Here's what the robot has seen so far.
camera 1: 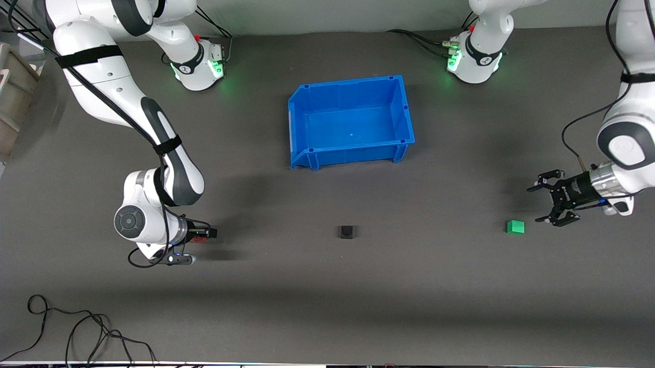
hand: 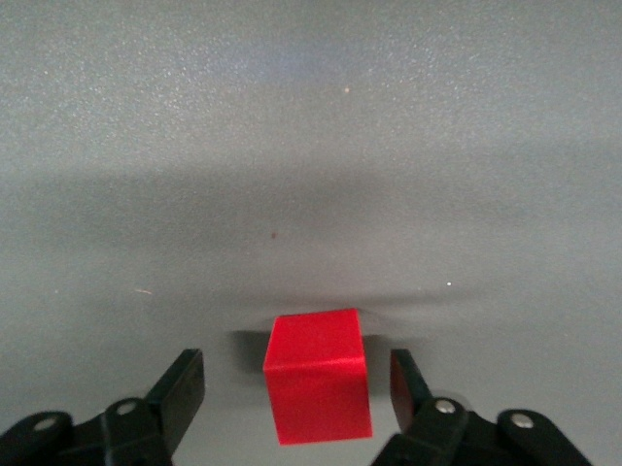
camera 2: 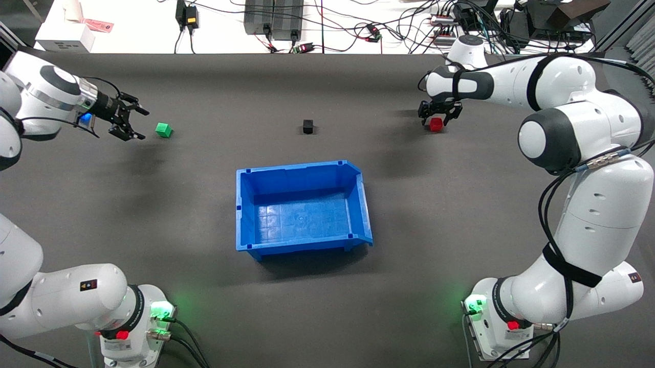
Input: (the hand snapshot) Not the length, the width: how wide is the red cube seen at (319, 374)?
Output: 34mm.
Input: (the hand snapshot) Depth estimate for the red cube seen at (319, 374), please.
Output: 126mm.
